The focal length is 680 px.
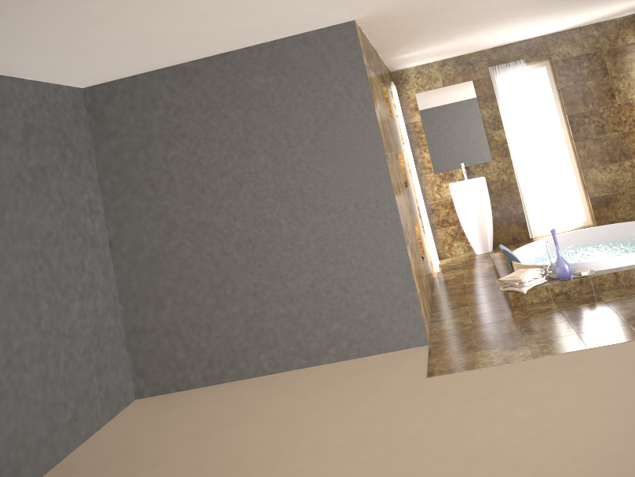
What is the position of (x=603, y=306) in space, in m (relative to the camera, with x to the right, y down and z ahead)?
(2.11, 0.48, 5.19)

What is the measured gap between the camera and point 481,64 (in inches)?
338

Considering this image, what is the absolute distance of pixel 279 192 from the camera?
5.36 meters

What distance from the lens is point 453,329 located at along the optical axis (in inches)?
219

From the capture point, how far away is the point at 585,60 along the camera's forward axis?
27.4 ft

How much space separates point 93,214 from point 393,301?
2.42 meters

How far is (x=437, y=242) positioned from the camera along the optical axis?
899 cm

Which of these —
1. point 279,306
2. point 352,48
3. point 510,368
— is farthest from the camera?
point 279,306

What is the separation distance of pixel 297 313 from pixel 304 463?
1.76m

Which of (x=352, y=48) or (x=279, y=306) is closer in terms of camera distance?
(x=352, y=48)

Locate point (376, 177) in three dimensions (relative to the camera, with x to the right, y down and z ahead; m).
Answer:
(0.45, -0.46, 5.21)

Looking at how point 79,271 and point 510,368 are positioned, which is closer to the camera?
point 510,368

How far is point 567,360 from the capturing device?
4297mm

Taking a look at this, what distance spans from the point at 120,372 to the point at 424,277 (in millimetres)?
2654

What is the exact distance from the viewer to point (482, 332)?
5.28m

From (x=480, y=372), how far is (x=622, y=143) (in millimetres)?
5235

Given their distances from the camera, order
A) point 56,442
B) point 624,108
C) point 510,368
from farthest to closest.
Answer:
point 624,108
point 56,442
point 510,368

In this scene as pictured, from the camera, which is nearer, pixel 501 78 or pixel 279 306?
pixel 279 306

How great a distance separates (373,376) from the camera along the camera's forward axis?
489 cm

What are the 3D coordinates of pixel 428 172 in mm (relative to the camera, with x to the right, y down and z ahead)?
(1447, -849, 8898)

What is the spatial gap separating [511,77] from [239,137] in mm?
4613

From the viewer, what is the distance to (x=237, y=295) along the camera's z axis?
552 centimetres

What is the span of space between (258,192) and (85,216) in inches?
52.4
